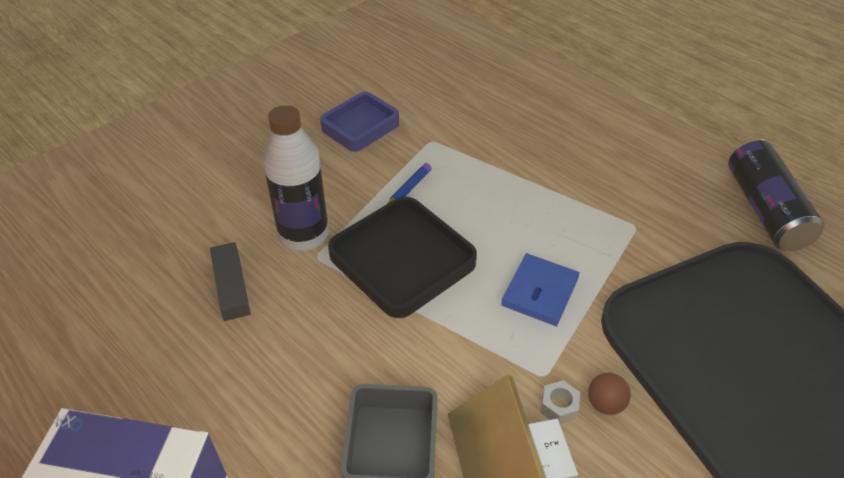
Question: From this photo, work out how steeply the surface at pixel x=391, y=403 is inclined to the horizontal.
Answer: roughly 88 degrees

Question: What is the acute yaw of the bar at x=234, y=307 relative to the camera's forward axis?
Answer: roughly 18 degrees

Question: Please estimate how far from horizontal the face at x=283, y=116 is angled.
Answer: roughly 0 degrees

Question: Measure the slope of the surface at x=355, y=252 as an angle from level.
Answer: roughly 0 degrees

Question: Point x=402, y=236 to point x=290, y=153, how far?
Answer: roughly 7 inches

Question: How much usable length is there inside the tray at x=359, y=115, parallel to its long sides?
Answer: roughly 3 inches

